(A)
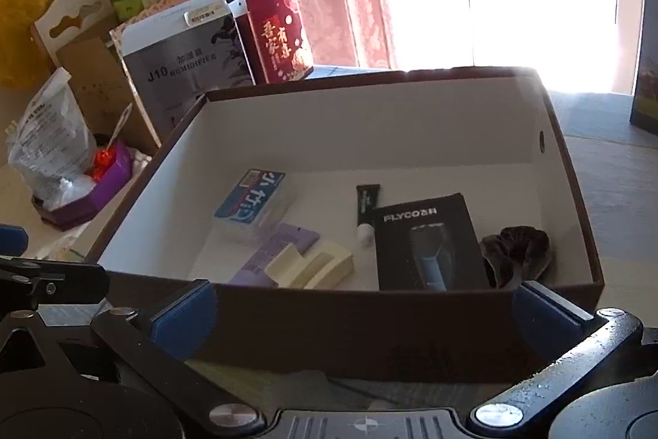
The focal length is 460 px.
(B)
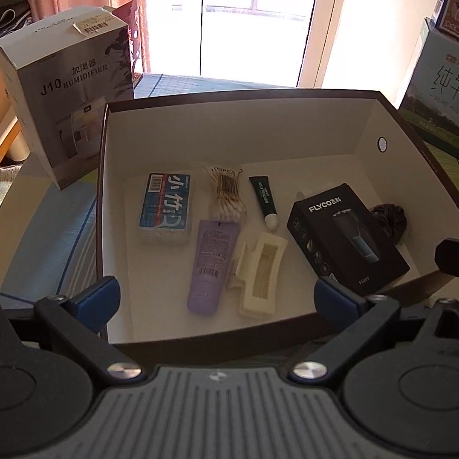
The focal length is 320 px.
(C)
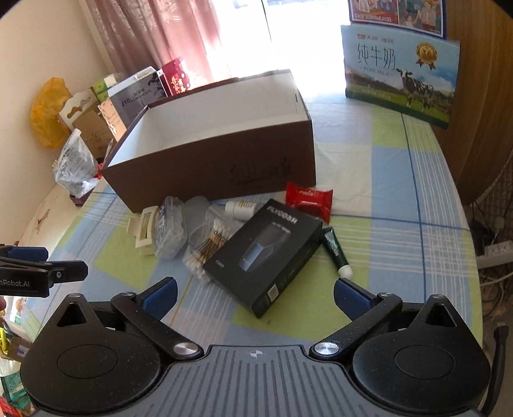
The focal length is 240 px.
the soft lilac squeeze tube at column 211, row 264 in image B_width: 3.6 cm
